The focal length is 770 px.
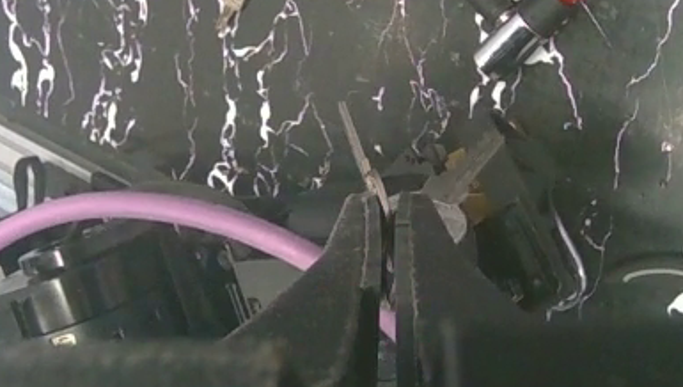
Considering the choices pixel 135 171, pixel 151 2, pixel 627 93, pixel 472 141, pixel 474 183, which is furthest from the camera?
pixel 135 171

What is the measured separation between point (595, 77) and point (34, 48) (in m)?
0.51

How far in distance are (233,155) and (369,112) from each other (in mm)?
135

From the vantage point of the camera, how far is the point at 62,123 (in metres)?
0.71

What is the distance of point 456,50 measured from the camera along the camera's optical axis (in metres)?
0.46

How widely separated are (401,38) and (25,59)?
1.325 feet

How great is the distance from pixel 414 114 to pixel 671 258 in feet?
0.58

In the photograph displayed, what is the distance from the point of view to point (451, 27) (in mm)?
454

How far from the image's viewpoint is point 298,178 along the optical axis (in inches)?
22.20

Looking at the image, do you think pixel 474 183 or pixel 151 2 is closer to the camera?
pixel 474 183

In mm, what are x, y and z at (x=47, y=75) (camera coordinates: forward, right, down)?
(703, -263, -107)

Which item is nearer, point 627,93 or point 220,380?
point 220,380

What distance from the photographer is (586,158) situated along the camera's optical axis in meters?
0.43

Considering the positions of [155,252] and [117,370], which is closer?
[117,370]

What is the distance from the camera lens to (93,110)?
680 mm

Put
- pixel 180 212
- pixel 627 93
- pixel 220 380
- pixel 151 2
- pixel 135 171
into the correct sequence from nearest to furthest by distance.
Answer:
pixel 220 380 < pixel 180 212 < pixel 627 93 < pixel 151 2 < pixel 135 171

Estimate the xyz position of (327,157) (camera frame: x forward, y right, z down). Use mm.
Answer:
(542, -9, -27)

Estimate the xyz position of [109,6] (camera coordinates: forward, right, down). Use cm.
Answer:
(62.7, -18.8, -15.3)

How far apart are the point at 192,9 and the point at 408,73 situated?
0.621 ft

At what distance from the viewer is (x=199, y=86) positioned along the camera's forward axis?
59.5 cm

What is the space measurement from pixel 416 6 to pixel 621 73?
5.21 inches

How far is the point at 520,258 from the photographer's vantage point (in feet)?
1.15

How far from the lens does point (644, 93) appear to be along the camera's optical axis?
399 mm
